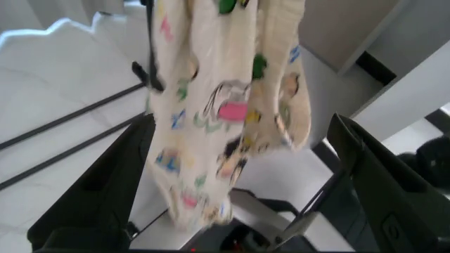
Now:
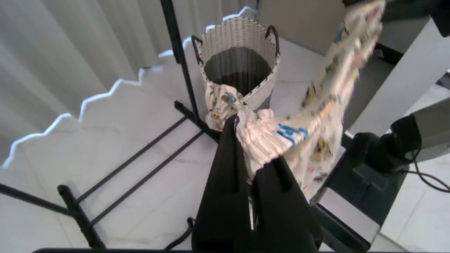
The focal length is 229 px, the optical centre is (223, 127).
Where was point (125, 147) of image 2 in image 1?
[53, 105]
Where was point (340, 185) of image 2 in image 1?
[334, 210]
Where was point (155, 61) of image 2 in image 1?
[119, 9]
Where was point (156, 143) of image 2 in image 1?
[97, 108]
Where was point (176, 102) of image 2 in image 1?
[135, 64]
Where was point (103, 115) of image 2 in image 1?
[30, 58]
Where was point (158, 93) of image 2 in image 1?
[114, 47]
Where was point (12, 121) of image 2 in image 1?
out of view
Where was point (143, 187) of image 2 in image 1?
[65, 161]
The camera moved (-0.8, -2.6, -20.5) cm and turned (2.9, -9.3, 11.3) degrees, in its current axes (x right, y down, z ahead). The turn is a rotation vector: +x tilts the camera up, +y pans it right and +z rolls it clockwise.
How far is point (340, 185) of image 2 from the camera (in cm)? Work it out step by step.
In image 1: (334, 210)
Lens distortion: small
With the camera's turn undone = (334, 210) rotated by (-2.9, 9.3, -11.3) degrees = (405, 203)
Parallax in x = 405 − 340 = 65 px
Pixels from centre = 405 − 223 = 182 px
Depth = (focal length × move right − pixels from centre × move ahead) ÷ parallax = (229 × (-0.8) − 182 × (-20.5)) ÷ 65 = (-183.2 − (-3731)) ÷ 65 = 3547.8 ÷ 65 = 54.6 cm
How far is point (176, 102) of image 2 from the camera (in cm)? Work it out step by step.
In image 1: (135, 64)
Lens distortion: small
With the camera's turn undone = (135, 64) rotated by (-2.9, 9.3, -11.3) degrees = (167, 93)
Parallax in x = 167 − 176 = -9 px, too small to triangulate
Depth by eye ≈ 133.0 cm
